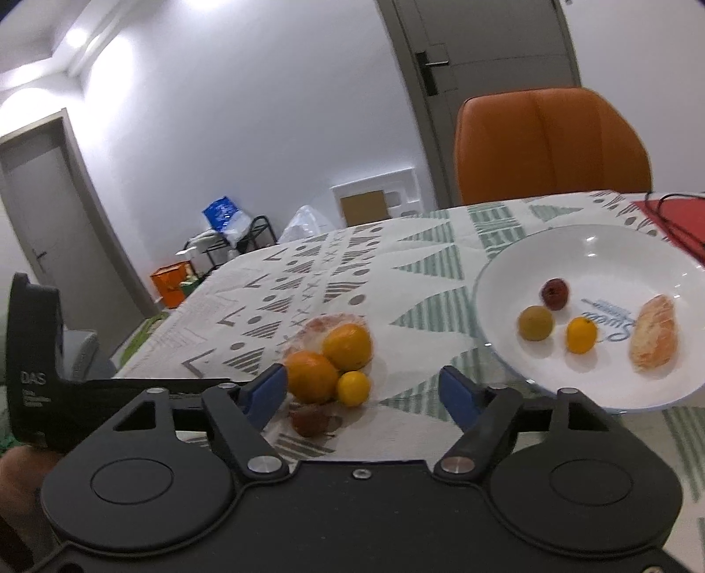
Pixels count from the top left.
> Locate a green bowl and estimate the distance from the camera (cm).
I can't see the green bowl here.
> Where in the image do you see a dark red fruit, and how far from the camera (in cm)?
(308,421), 20.6 centimetres
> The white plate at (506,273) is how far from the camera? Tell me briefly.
The white plate at (506,273) sits about 25.1 centimetres away.
